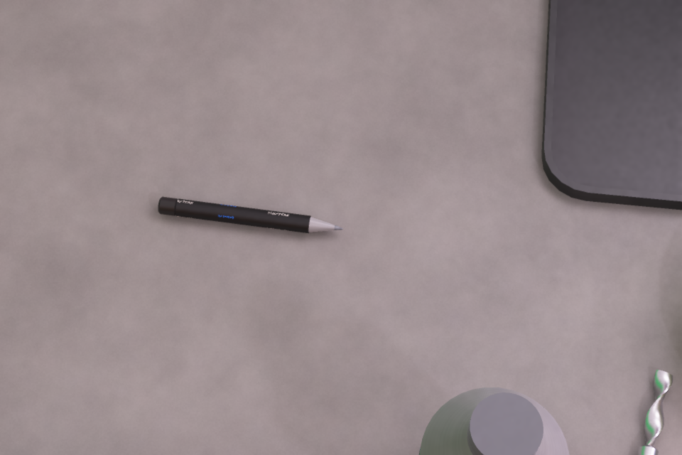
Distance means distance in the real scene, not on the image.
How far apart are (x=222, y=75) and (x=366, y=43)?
0.289 ft

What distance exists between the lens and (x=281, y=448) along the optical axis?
69.3 centimetres

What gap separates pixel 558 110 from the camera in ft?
2.550

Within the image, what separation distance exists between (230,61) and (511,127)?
17.1 cm

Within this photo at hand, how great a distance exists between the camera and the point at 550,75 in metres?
0.779

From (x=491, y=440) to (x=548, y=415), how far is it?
5.7 centimetres

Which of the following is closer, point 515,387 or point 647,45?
point 515,387

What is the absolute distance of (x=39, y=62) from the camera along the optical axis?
795 millimetres

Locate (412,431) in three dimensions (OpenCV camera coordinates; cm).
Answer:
(3.7, 10.7, 69.7)

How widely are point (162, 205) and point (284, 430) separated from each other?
0.474ft

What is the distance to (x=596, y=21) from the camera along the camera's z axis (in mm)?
804

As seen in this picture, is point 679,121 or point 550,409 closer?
point 550,409

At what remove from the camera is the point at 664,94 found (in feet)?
2.566

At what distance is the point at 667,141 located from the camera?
0.768 metres

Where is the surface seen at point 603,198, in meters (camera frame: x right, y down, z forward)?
(0.148, -0.016, 0.750)

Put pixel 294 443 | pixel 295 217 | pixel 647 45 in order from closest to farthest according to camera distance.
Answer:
pixel 294 443, pixel 295 217, pixel 647 45

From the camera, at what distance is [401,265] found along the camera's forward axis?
0.738 metres

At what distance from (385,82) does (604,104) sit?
12.9 cm

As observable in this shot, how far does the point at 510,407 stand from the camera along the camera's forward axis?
21.54 inches

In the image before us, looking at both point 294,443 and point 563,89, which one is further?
point 563,89

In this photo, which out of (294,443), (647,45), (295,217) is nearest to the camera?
(294,443)

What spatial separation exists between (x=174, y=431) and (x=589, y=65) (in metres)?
0.323

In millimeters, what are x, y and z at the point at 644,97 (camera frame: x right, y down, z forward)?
(178, -76, 781)
